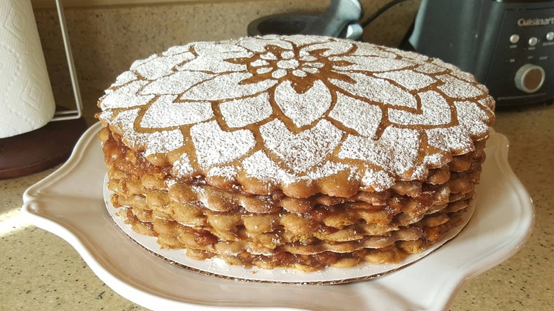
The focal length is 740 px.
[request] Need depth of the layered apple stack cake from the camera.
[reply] 43.1 centimeters
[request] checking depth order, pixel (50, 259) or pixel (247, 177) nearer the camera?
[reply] Pixel (247, 177)
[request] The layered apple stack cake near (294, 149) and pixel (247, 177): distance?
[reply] 3.4 centimeters
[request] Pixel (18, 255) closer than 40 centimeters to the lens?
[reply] No
